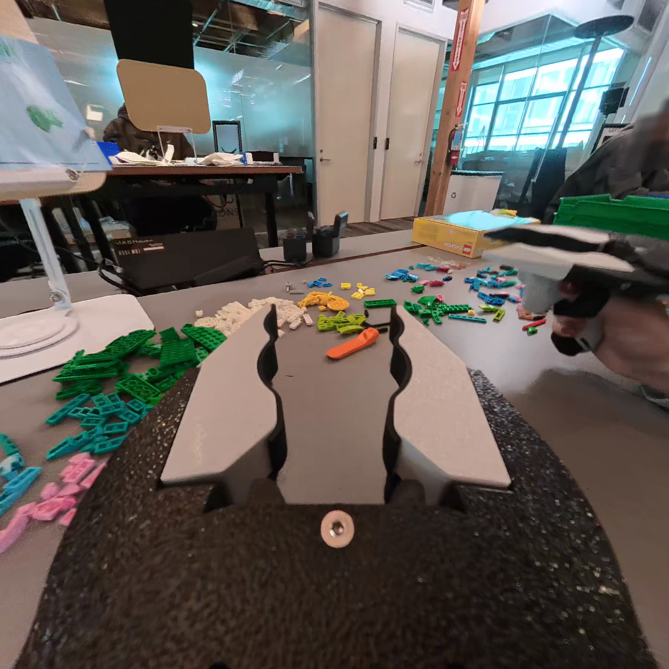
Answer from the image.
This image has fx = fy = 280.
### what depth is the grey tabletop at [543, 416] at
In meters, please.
about 0.24 meters

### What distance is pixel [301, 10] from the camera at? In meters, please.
about 3.16 meters

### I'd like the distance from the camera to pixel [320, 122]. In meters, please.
about 3.72 meters

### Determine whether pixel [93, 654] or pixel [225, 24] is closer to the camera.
pixel [93, 654]

